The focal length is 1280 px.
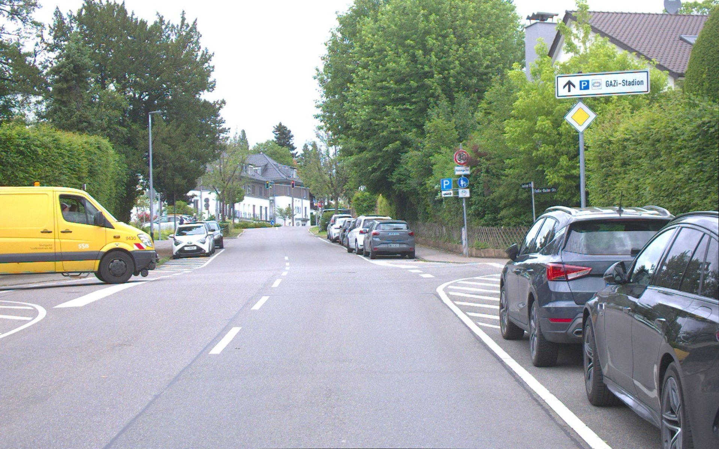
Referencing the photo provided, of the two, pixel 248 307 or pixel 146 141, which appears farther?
pixel 146 141

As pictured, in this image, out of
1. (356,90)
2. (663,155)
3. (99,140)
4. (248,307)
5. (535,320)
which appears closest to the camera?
(535,320)

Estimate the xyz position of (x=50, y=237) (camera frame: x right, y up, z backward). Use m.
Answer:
(-7.02, -0.39, -29.34)

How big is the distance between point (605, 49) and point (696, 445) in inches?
1590

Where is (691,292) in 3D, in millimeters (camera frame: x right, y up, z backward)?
(1928, -417, -7402)

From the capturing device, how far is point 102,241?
2965cm

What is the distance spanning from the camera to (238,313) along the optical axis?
1898 cm

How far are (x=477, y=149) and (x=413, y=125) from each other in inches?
601

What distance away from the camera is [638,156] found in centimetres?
2299

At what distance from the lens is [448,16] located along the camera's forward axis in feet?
207

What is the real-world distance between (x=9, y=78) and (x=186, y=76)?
32.1ft

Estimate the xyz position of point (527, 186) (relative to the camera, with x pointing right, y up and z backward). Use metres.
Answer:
(6.20, 1.23, -46.78)

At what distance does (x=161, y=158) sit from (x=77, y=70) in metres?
6.97

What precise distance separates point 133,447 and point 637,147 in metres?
16.4

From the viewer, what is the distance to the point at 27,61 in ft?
204

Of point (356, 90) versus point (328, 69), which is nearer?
point (356, 90)

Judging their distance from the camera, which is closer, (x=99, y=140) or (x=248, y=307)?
(x=248, y=307)

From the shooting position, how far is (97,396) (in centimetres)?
1073

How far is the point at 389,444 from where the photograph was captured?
334 inches

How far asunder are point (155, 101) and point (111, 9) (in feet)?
15.7

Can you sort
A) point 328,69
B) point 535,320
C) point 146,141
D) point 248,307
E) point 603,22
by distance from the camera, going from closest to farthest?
point 535,320 < point 248,307 < point 603,22 < point 146,141 < point 328,69

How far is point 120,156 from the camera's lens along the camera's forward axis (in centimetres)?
5067

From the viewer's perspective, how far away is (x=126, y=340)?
1538 centimetres
